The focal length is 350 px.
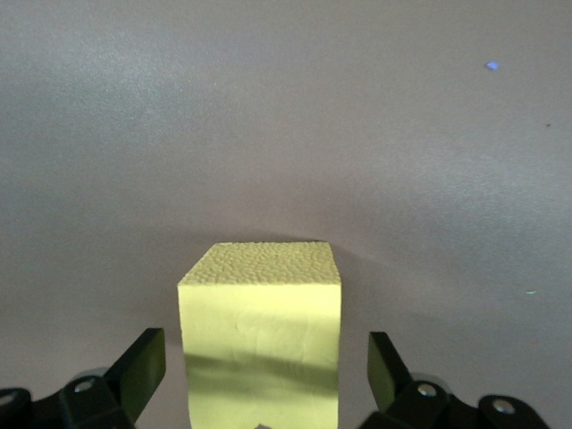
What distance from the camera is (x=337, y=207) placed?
0.580ft

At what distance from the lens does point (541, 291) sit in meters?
0.181

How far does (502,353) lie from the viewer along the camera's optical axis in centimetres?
18.8

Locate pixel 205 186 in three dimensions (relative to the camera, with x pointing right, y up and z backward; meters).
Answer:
(-0.043, 0.016, -0.177)

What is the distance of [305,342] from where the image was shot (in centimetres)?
12.7

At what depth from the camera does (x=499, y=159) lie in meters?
0.170

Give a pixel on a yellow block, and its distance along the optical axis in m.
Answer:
(261,335), 0.127 m

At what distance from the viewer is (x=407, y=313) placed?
18.6 cm

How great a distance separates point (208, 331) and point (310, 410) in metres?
0.050

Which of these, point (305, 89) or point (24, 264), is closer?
point (305, 89)

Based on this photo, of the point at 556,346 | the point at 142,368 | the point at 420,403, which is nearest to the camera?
the point at 420,403

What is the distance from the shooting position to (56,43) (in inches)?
6.57

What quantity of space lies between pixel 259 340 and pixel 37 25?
180 mm

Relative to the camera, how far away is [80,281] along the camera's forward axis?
189mm

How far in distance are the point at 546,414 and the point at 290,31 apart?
0.247 metres

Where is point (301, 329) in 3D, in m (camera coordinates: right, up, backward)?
(0.005, -0.040, -0.126)

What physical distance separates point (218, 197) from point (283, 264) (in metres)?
0.055

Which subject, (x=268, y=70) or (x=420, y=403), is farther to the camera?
(x=268, y=70)
